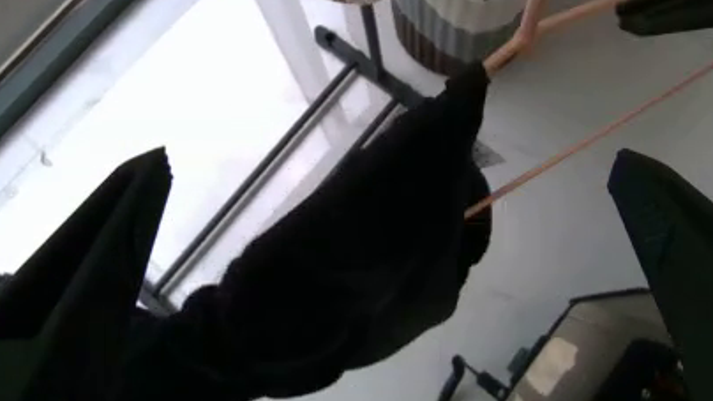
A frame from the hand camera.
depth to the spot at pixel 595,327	92 centimetres.
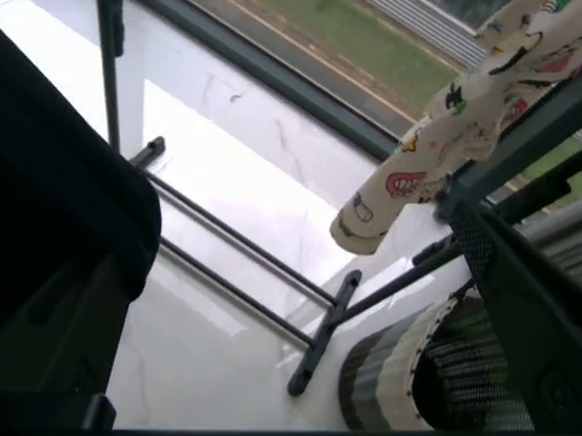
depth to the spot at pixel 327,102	137 centimetres.
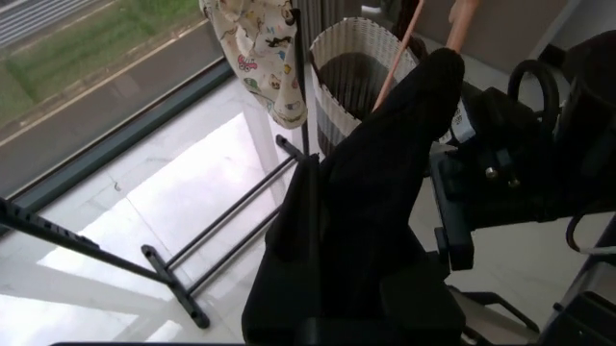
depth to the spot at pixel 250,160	132 centimetres.
